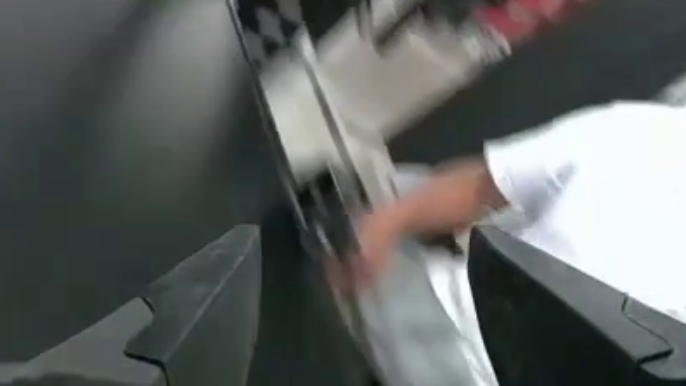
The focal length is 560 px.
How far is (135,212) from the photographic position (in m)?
0.357

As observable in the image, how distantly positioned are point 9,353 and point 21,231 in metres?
0.067

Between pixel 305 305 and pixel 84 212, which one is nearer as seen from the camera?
pixel 84 212

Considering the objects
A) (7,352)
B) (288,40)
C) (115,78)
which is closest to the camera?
(7,352)

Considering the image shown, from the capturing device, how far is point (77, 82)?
1.243 feet

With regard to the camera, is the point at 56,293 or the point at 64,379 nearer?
the point at 64,379

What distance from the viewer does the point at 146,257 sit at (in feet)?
1.128

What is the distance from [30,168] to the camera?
31.6cm

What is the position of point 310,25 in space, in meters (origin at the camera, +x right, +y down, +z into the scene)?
(-0.051, -0.264, 0.865)

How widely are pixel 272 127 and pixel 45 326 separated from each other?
303 millimetres

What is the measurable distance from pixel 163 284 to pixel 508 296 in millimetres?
52

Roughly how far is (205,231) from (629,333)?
13.78 inches

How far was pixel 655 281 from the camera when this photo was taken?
0.557 meters

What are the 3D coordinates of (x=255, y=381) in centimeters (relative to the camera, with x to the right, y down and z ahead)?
(-5.5, 11.7, 35.4)

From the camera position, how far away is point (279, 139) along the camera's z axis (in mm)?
532

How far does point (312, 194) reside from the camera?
0.449m

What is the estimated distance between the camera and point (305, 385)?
384 millimetres
